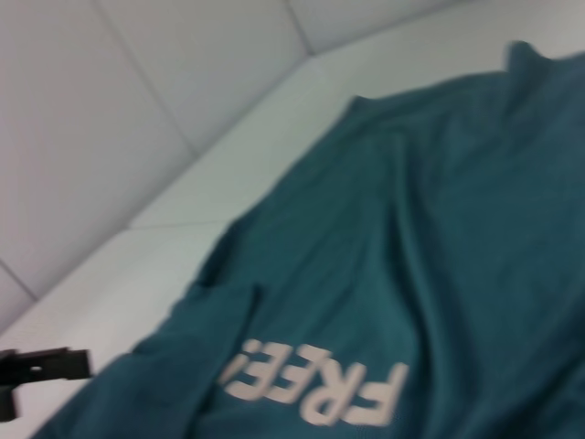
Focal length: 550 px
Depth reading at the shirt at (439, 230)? 18 inches or so.
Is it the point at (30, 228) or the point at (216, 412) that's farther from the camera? The point at (30, 228), it's more distant.
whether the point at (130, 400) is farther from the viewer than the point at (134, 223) no
